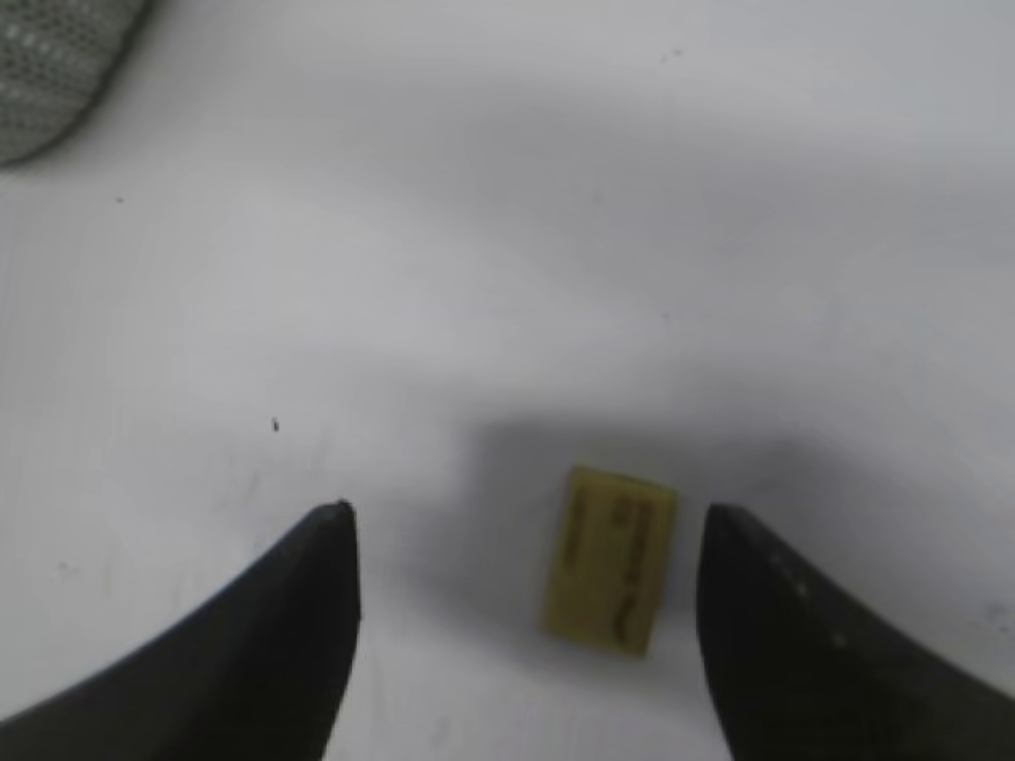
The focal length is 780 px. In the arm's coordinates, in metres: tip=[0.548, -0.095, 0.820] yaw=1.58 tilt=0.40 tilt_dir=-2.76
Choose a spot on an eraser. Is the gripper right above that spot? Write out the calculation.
Eraser: pixel (611, 560)
Spot straight below the gripper: (551, 526)
Error right in the image ~ 0.012 m
Error up in the image ~ -0.005 m
Image right, in the arm's axes = (cos(yaw), sin(yaw)) = (cos(1.58), sin(1.58)) = (-0.009, 1.000)
Image up, in the arm's axes = (-sin(yaw), cos(yaw)) = (-1.000, -0.009)
Move = error right * image right + error up * image up = 0.012 * (-0.009, 1.000) + (-0.005) * (-1.000, -0.009) = (0.005, 0.012) m
New position = tip + move = (0.548, -0.095) + (0.005, 0.012) = (0.553, -0.083) m
Distance to move = sqrt(0.005**2 + 0.012**2) = 0.013 m
Lined up (within 0.02 m)? 0.013 < 0.02, so yes
